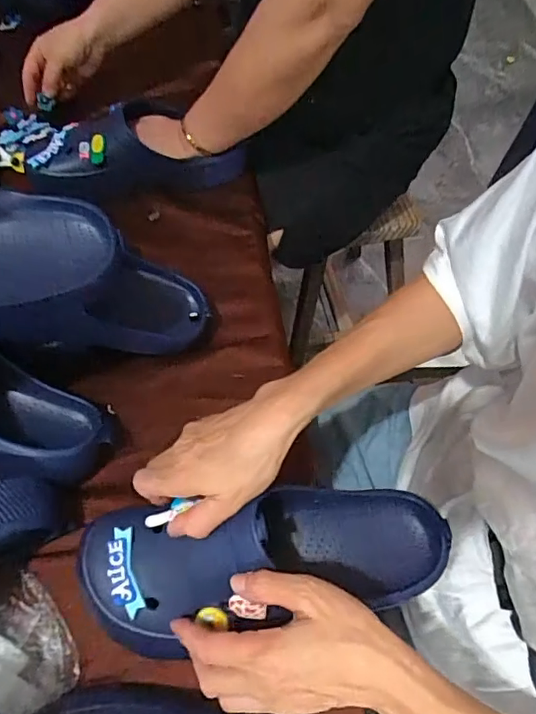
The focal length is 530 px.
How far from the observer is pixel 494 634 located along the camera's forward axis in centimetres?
41.4

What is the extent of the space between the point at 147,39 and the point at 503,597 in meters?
0.790

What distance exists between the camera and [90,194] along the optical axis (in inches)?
26.15

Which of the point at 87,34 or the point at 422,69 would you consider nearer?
the point at 422,69

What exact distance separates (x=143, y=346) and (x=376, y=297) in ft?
3.310

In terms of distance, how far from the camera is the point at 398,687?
300 mm

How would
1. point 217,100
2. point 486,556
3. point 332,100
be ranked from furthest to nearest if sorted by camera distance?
point 332,100, point 217,100, point 486,556

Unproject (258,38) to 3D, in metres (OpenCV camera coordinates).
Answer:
(-0.009, -0.301, 0.496)

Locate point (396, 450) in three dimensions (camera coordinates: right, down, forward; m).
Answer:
(0.142, 0.104, 0.585)

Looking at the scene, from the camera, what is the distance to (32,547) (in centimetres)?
47.2

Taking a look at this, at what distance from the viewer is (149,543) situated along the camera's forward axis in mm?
405

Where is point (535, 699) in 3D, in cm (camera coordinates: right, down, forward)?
(20.3, 25.9, 39.9)

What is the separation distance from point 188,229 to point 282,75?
20.2 centimetres

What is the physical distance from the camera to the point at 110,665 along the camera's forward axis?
422 mm

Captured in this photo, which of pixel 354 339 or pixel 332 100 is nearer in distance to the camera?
pixel 354 339

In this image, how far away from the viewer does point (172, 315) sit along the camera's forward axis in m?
0.561

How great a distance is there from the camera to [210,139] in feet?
2.018

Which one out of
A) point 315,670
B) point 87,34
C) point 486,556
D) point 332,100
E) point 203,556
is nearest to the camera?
point 315,670

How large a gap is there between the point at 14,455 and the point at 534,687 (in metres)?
0.450

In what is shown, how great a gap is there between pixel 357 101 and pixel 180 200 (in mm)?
253

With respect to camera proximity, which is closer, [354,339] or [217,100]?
[354,339]

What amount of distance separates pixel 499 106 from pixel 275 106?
153.1cm

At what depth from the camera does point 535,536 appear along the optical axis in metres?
0.304
